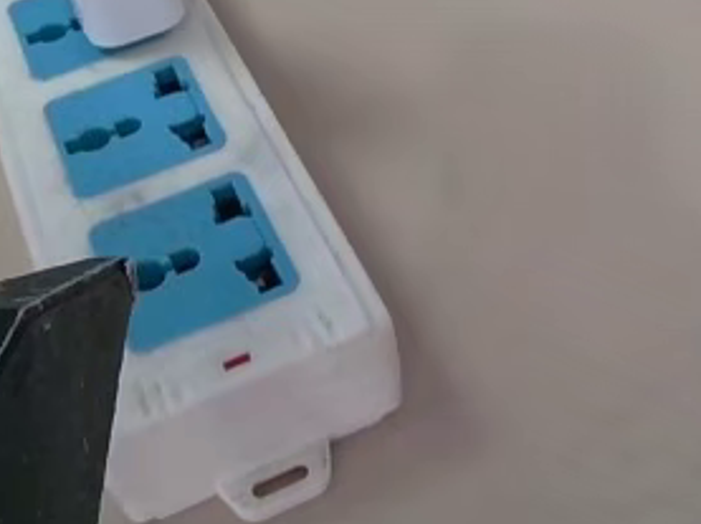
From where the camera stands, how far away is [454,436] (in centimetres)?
19.7

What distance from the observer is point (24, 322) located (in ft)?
0.249

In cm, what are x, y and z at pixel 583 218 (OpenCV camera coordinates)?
(5.3, -1.0, 22.8)

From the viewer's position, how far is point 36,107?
22.2 centimetres

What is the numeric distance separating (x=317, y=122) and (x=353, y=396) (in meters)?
0.083

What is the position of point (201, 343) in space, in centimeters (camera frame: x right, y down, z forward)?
(-2.7, 1.4, 18.3)

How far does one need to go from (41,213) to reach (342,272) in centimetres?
6.4

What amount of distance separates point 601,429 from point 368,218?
0.230ft

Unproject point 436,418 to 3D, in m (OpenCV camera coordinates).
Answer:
(0.017, 0.031, 0.199)

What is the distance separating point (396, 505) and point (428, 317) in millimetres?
42

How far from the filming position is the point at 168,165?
0.685 feet

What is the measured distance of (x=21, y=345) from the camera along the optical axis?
0.074 metres

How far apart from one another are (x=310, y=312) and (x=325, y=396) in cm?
1.6

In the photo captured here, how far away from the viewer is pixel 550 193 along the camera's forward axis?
23.4cm

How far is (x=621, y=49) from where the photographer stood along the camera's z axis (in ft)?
0.864

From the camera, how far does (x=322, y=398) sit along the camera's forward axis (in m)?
0.189

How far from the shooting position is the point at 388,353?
0.191m

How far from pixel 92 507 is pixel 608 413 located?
0.427 feet
